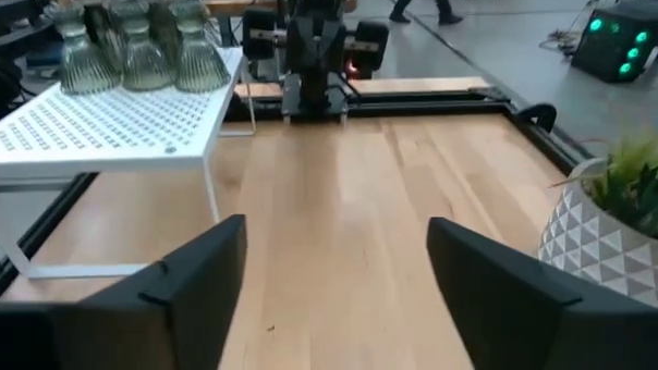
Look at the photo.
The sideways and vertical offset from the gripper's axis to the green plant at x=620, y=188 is 23.3 cm right and 5.2 cm down.
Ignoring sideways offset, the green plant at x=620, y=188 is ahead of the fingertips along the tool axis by 15.6 cm.
